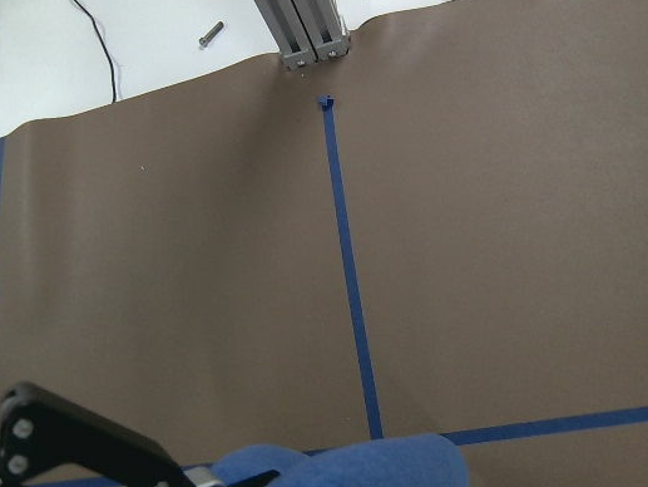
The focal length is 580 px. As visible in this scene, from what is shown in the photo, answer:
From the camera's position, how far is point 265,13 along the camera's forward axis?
520 millimetres

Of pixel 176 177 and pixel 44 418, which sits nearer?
pixel 44 418

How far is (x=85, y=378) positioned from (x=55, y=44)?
0.57 m

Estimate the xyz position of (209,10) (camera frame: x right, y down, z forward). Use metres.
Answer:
(-0.159, -0.325, 0.805)

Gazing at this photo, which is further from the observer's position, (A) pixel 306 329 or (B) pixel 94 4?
(B) pixel 94 4

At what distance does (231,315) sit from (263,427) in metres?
0.10

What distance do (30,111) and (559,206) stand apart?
0.74 m

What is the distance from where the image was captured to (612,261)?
45.5 centimetres

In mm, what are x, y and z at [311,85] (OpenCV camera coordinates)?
(-13, -160, 587)

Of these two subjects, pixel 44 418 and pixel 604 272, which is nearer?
pixel 44 418

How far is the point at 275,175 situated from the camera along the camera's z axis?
1.855 feet

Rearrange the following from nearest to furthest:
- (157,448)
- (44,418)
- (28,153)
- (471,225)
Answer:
1. (44,418)
2. (157,448)
3. (471,225)
4. (28,153)

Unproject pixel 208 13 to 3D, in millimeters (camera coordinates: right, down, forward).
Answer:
(-161, -321, 804)

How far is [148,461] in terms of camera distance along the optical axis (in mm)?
219

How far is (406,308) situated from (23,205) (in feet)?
1.46

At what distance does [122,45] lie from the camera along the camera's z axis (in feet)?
2.73

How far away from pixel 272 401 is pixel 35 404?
1.016 feet

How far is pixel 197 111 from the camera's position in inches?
24.35

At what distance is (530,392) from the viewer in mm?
440

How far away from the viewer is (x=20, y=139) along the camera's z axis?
676 millimetres

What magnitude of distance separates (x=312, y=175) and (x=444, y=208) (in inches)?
5.10

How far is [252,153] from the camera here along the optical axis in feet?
1.90

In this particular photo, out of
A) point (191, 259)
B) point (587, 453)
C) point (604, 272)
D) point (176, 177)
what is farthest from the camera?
point (176, 177)
